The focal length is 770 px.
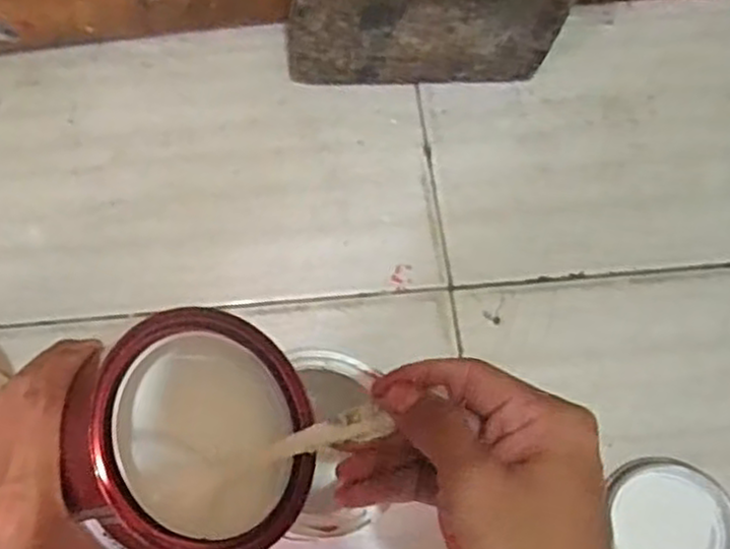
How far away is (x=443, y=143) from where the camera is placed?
2.227ft

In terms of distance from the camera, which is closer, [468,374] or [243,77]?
[468,374]

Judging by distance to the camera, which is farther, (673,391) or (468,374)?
(673,391)

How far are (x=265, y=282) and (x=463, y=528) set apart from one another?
38.0 centimetres

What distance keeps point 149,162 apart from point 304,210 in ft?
0.460

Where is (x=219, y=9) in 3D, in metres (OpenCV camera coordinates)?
(-0.124, -0.218, 0.654)

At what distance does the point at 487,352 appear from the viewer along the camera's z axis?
61.9 cm

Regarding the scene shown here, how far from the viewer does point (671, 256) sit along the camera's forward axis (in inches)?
27.74

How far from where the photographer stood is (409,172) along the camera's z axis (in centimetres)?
66.1

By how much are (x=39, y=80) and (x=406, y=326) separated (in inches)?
15.11

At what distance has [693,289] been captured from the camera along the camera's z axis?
26.18 inches

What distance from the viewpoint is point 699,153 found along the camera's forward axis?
28.85 inches

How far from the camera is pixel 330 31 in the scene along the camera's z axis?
0.625 meters

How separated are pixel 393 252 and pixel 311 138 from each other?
0.405 feet

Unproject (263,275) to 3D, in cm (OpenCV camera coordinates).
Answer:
(-8.5, 0.1, 63.1)

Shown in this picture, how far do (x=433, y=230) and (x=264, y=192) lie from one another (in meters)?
0.143

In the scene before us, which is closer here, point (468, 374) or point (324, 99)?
point (468, 374)

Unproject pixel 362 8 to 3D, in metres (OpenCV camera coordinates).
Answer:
(-0.006, -0.199, 0.613)

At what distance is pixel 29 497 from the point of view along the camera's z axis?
29.3 cm

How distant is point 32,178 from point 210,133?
155mm

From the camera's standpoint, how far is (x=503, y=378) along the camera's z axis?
0.322 m
